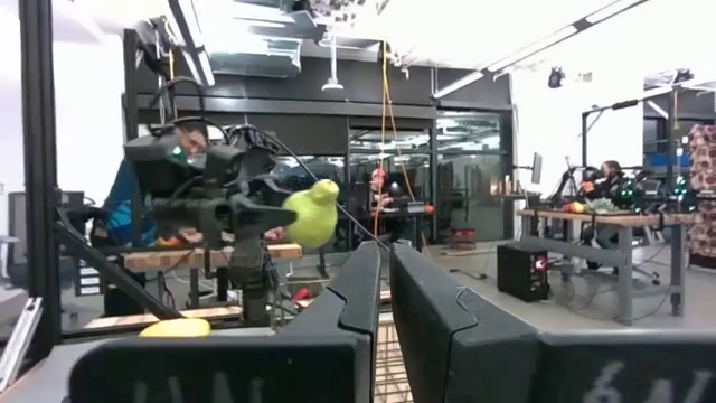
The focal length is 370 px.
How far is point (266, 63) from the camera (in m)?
3.970
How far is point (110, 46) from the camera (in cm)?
330.0
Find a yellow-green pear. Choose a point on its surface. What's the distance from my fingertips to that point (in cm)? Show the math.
Where the fingertips would meet: at (391, 260), depth ≈ 10.9 cm
Yellow-green pear: at (311, 202), depth ≈ 46.8 cm
Forward = object depth - fingertip depth = 46.8 - 10.9 = 35.9 cm
Right of the fingertips ≈ -6.7 cm
Down from the fingertips ≈ -1.4 cm
Distance = sqrt(forward^2 + right^2 + down^2) = sqrt(35.9^2 + (-6.7)^2 + (-1.4)^2) = 36.5 cm
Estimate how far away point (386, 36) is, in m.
4.096
